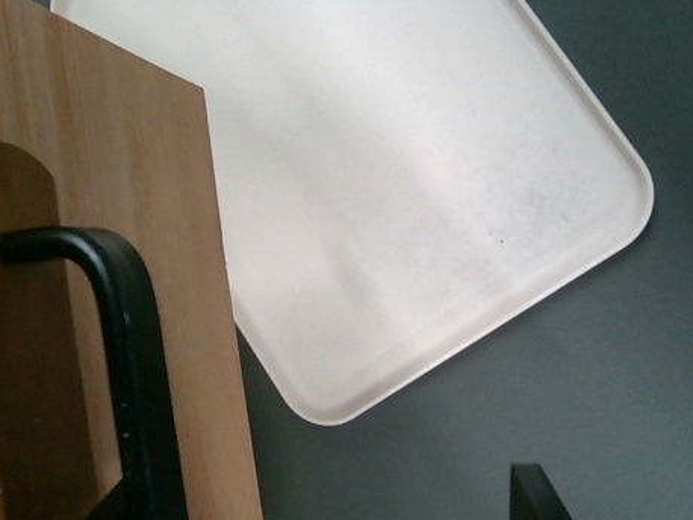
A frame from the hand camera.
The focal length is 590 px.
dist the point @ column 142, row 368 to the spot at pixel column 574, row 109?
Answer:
~12.0 inches
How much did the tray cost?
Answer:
The photo doesn't show what the tray cost, so I can't tell.
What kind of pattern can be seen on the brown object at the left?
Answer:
It has a wood grain pattern with faint streaks.
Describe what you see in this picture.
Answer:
An empty white tray with rounded corners lies on a dark grey surface, partly covered by a wooden object with a black handle at the left, and a small dark piece pokes in at the bottom edge.
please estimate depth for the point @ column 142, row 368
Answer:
~4.8 inches
